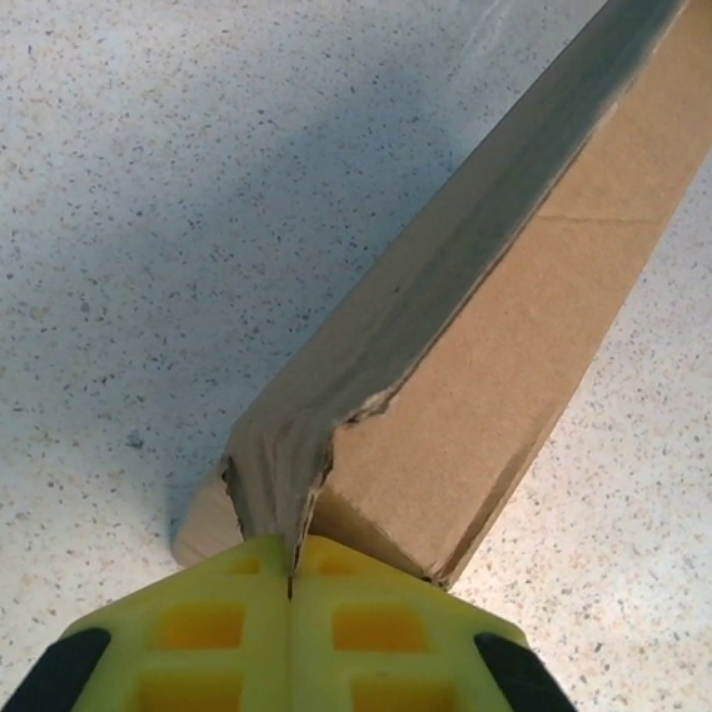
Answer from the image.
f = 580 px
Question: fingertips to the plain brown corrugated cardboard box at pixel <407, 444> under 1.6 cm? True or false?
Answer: false

